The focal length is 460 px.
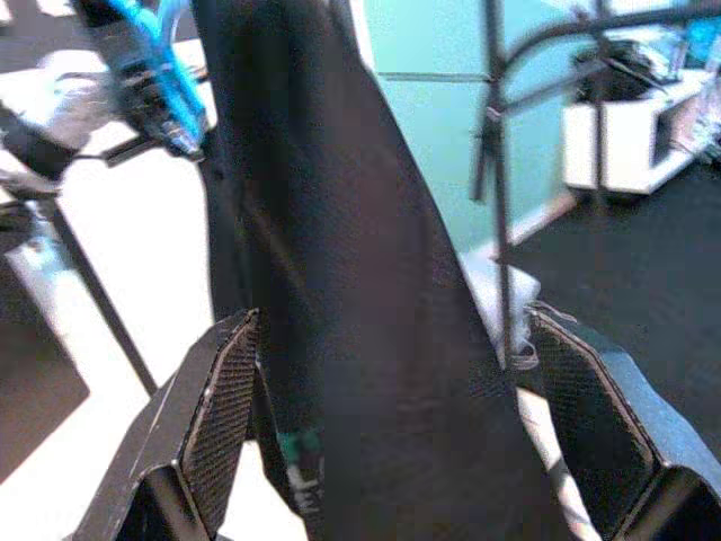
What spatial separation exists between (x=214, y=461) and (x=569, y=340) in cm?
7.1

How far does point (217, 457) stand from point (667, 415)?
0.245 feet

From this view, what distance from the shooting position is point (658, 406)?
2.86 inches

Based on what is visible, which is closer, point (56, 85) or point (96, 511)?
point (96, 511)

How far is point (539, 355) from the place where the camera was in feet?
0.354

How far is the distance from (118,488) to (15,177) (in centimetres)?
40.8

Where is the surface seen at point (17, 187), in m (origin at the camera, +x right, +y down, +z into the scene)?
(-0.287, -0.065, 0.374)

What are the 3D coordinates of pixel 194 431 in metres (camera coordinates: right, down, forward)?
(-0.027, 0.026, 0.072)

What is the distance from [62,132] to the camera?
1.149ft

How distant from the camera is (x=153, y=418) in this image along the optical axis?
0.073 metres

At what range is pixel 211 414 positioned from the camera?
77mm

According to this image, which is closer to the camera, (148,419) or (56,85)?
(148,419)

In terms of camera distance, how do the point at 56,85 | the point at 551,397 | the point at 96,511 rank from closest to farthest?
the point at 96,511 < the point at 551,397 < the point at 56,85

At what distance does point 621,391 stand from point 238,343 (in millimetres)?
73

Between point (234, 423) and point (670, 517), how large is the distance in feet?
0.241

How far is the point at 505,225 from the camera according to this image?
719 millimetres

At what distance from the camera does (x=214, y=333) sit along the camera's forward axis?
0.310 ft

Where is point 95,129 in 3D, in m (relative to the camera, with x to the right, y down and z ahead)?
(-0.207, -0.106, 0.350)

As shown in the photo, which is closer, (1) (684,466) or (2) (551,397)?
(1) (684,466)

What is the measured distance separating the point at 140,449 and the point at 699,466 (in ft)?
0.269

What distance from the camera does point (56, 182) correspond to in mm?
385

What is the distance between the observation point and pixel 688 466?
64mm

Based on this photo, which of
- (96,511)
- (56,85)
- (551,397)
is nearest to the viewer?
(96,511)
